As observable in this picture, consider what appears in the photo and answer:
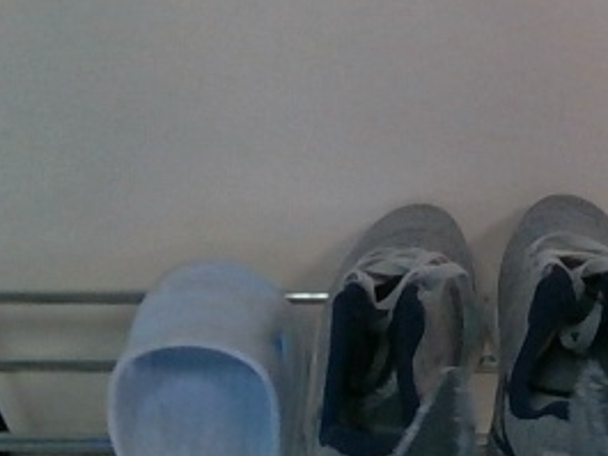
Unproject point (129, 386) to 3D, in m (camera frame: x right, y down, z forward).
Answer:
(-0.091, 0.084, 0.509)

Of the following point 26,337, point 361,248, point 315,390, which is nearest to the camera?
point 315,390

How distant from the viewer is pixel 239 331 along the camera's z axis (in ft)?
1.687

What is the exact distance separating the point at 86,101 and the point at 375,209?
0.192 metres

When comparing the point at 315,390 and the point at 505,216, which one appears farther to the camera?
the point at 505,216

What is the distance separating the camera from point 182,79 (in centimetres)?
56.6

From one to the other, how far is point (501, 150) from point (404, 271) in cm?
13.3

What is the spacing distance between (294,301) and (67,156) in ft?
0.563

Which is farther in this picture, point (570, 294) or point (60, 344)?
point (60, 344)

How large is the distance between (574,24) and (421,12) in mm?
89

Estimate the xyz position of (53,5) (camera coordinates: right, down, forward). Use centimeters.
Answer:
(-14.1, -12.8, 54.6)

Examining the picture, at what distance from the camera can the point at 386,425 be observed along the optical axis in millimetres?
405

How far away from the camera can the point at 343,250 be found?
0.633 metres

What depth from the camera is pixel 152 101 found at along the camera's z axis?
1.895ft

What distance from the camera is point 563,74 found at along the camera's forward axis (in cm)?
52.8

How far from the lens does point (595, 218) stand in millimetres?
539

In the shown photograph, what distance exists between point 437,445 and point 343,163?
510 millimetres

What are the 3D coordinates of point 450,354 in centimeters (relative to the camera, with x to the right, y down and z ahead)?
(7.8, 6.7, 48.1)

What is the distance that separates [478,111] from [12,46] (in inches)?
10.98

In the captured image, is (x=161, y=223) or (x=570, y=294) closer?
(x=570, y=294)

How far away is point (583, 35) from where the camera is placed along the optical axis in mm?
510

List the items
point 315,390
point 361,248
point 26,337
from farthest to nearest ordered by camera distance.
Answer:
1. point 26,337
2. point 361,248
3. point 315,390

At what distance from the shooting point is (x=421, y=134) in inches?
22.34
